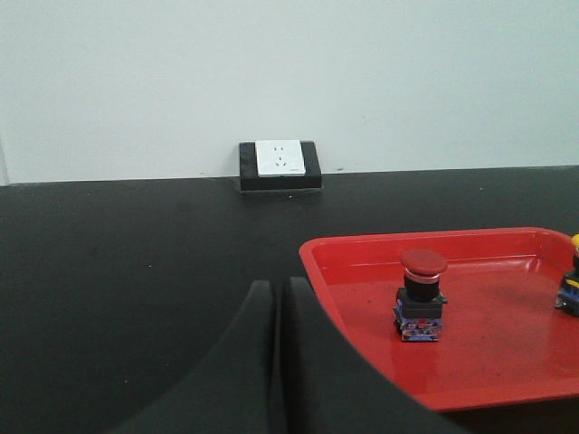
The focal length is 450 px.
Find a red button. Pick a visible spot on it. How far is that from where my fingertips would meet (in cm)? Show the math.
Where the fingertips would meet: at (281, 308), depth ≈ 12.0 cm
Red button: at (421, 261), depth ≈ 38.5 cm
Ahead = object depth - fingertip depth = 38.5 - 12.0 = 26.5 cm
Right of the fingertips ≈ 12.0 cm
Down from the fingertips ≈ 2.6 cm
Straight-line distance = sqrt(ahead^2 + right^2 + down^2) = sqrt(26.5^2 + 12.0^2 + 2.6^2) = 29.2 cm
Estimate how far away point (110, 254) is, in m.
0.567
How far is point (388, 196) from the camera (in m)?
0.774
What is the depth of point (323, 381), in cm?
7.2
